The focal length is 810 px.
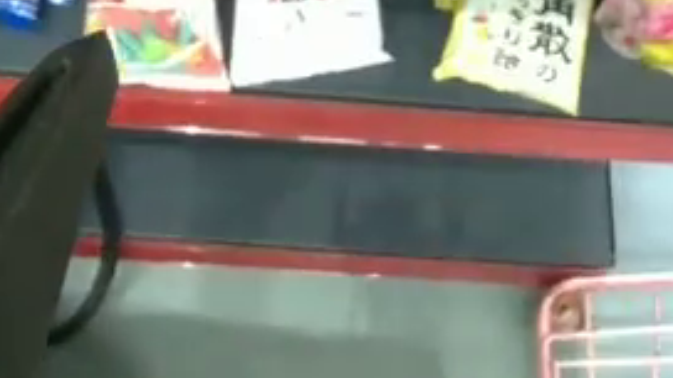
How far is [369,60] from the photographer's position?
2.294 ft

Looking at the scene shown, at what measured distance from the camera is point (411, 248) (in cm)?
108.0

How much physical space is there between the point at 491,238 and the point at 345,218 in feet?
0.648

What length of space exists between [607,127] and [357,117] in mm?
227

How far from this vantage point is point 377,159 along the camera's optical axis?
3.616 ft

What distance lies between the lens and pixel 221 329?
113.9cm

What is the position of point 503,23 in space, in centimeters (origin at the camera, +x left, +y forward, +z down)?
(-15.0, 70.6, -14.7)

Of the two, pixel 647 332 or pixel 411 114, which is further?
pixel 647 332

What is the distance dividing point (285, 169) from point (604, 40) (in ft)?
1.603

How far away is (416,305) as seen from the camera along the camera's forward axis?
1.155 m

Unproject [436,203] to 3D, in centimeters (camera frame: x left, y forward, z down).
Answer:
(-13.6, 109.3, 2.1)

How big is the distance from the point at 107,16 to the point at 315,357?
0.621 m

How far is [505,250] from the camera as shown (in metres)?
1.085

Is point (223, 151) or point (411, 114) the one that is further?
point (223, 151)

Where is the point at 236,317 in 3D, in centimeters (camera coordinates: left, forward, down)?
(13.7, 114.2, 17.6)

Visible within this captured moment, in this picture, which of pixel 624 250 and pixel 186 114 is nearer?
pixel 186 114

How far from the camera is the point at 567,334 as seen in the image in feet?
3.510

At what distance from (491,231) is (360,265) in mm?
182

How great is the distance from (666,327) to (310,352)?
0.499m

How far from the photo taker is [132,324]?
3.720 feet

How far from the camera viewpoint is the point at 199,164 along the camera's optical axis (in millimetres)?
1083
